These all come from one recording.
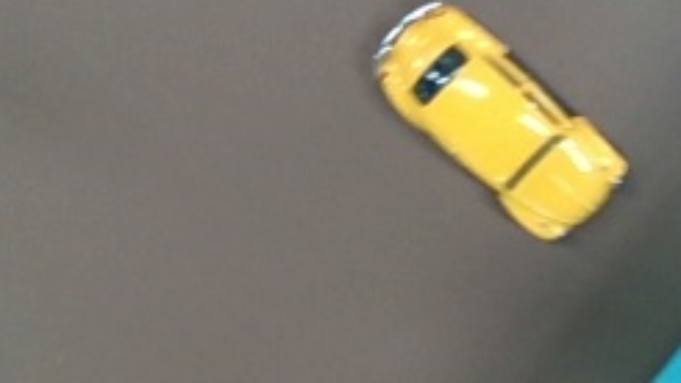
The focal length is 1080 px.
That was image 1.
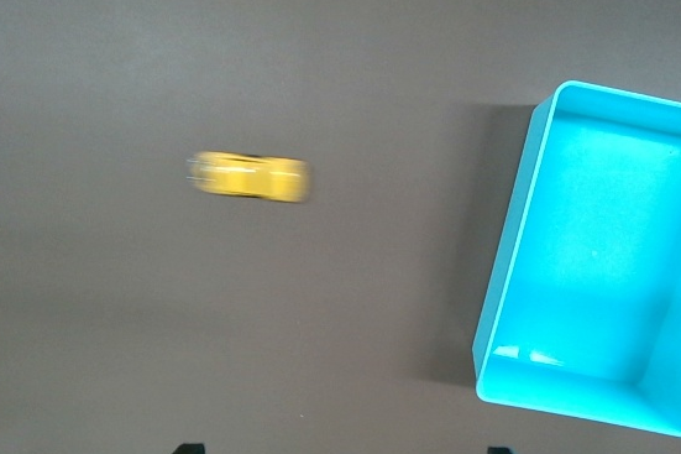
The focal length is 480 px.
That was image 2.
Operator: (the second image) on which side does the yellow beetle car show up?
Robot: left
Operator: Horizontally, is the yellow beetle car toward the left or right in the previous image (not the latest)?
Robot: right
